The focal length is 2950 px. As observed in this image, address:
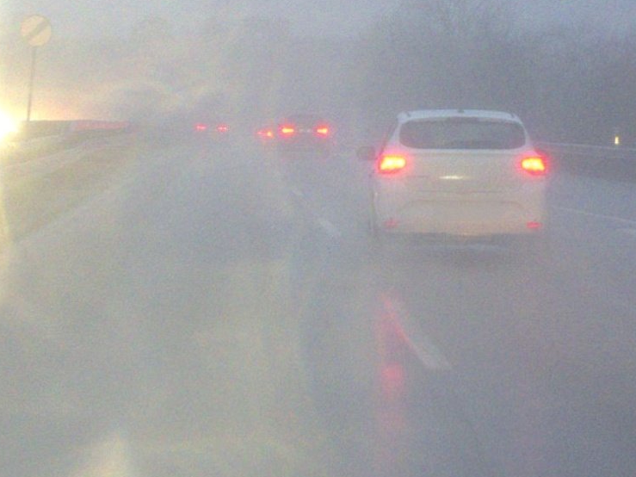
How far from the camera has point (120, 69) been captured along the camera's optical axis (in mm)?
53460

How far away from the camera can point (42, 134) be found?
176 feet

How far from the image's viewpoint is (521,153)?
89.3ft

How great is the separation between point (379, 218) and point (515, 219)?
50.0 inches

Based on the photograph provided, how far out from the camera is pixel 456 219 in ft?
89.4

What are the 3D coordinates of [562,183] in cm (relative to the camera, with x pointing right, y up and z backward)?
(226, 50, -2722)

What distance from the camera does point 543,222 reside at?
27237 millimetres

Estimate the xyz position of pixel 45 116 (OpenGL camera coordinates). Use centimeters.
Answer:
(-494, 219, -5332)

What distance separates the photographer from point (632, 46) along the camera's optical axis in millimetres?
54426

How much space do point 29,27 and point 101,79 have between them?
5.24 ft

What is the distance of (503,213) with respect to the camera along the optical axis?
2719 centimetres

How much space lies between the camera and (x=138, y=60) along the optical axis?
53.4 meters

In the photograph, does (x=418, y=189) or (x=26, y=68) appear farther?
(x=26, y=68)

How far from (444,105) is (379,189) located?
984mm

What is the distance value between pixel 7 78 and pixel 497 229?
27.2 metres

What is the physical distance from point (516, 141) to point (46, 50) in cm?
2699

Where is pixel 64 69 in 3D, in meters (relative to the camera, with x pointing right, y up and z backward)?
(-4.62, 3.06, -53.51)

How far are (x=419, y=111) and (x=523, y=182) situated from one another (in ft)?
3.82

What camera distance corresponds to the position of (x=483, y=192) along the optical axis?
27161mm
